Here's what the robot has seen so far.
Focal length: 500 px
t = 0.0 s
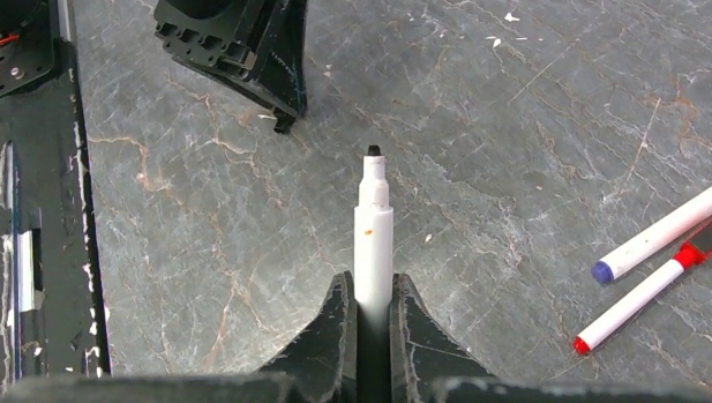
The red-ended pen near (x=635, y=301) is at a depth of 10in.
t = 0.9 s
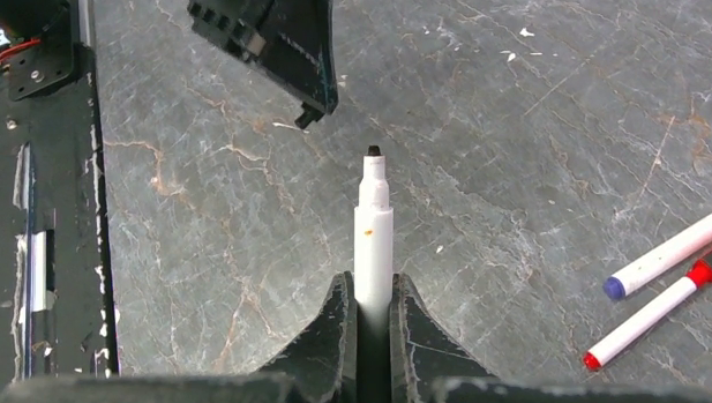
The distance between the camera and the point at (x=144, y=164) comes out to 16in.
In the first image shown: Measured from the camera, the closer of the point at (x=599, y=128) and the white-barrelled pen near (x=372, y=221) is the white-barrelled pen near (x=372, y=221).
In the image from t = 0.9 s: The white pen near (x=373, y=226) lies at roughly 4in from the camera.
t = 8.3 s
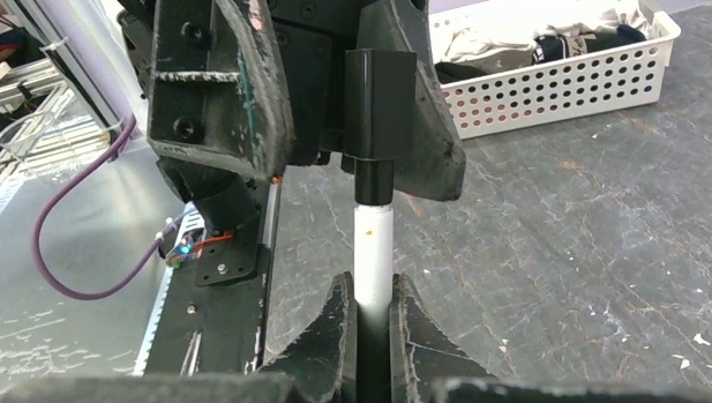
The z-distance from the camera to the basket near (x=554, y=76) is 21in.
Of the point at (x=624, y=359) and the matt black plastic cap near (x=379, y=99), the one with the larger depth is the point at (x=624, y=359).
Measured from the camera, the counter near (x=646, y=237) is 17in away.
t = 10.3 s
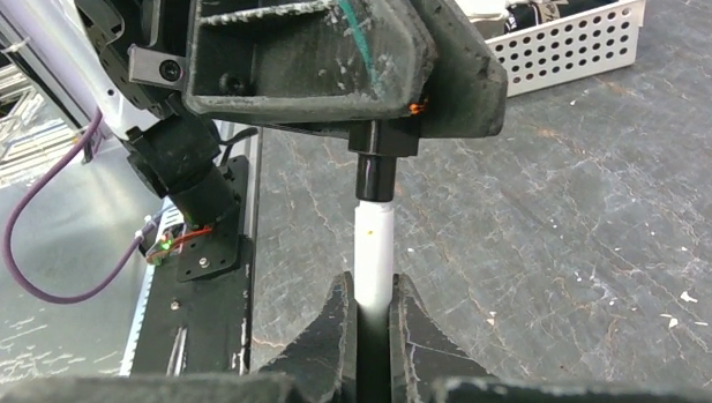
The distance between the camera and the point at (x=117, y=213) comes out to 27in.
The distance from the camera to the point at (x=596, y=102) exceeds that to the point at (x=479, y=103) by 17in.
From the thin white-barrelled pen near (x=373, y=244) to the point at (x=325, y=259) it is 15in.
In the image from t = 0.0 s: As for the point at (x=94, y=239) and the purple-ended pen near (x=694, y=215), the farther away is the point at (x=94, y=239).
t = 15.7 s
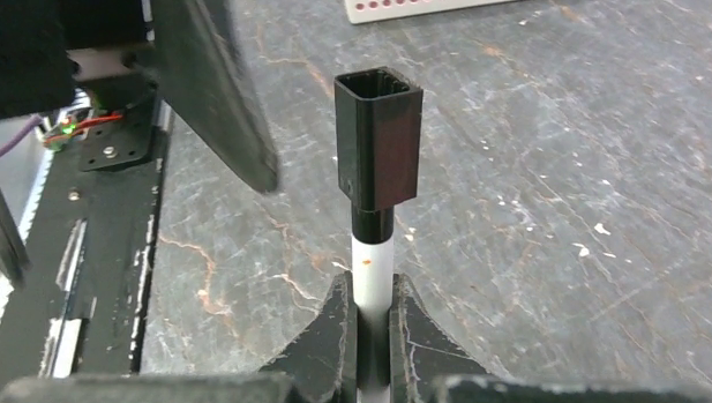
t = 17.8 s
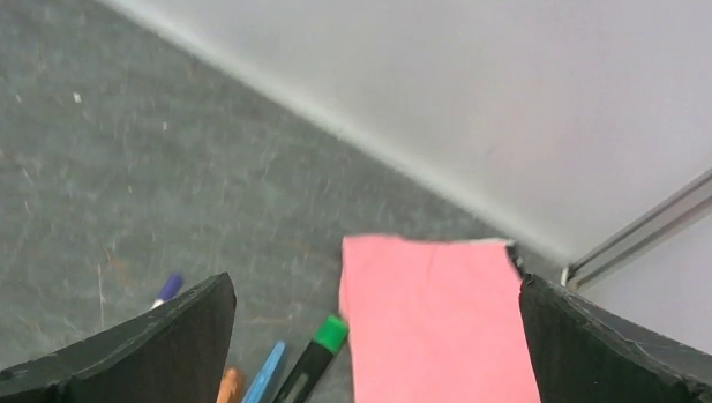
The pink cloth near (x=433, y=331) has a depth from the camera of 20in.
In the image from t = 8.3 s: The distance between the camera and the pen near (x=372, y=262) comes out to 4in.
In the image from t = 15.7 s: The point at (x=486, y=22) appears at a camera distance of 21in.
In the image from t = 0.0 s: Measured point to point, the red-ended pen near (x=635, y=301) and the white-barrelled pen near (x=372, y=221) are 8in apart.
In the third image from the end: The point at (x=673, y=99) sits 20in from the camera.
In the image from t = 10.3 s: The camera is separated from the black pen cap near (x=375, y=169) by 4in.
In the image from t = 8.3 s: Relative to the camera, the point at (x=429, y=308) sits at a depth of 17in.
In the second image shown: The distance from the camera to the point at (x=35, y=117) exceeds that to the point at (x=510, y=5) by 3in.
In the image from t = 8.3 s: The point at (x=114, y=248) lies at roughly 25in from the camera.
